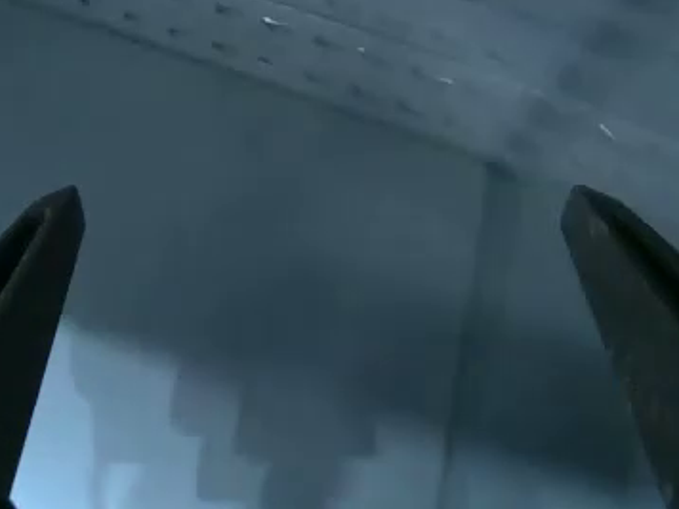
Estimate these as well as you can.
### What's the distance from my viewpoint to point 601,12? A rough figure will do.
It's roughly 26cm from the lens.

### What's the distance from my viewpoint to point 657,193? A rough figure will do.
It's roughly 34cm from the lens.

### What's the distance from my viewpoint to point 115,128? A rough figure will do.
It's roughly 31cm from the lens.

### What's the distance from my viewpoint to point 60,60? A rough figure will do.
It's roughly 32cm from the lens.

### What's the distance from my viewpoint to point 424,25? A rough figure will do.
It's roughly 28cm from the lens.

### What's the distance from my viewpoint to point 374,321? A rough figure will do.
It's roughly 30cm from the lens.

